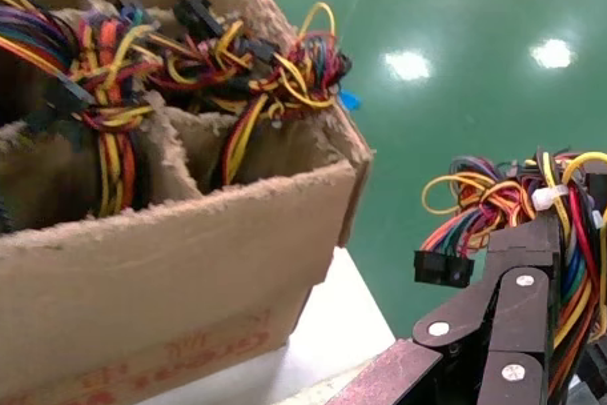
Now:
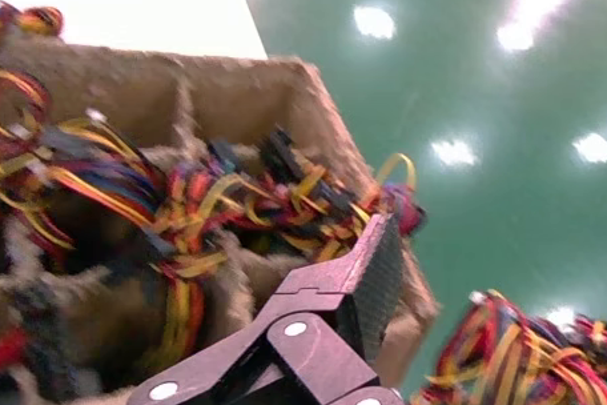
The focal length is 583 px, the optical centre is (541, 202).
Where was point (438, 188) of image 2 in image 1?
[389, 92]
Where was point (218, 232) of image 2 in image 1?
[142, 90]
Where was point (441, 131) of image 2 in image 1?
[388, 34]
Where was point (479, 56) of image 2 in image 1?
out of view
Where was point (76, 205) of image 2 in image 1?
out of view
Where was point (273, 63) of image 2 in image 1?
out of view
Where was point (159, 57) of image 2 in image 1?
out of view
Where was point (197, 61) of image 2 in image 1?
out of view
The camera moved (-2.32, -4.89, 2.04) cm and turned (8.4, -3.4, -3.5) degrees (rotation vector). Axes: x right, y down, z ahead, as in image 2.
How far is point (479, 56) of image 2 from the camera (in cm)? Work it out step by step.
In image 1: out of view, so can't triangulate
Depth by eye ≈ 268.3 cm
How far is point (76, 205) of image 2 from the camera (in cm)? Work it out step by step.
In image 1: out of view, so can't triangulate
Depth by eye ≈ 33.8 cm
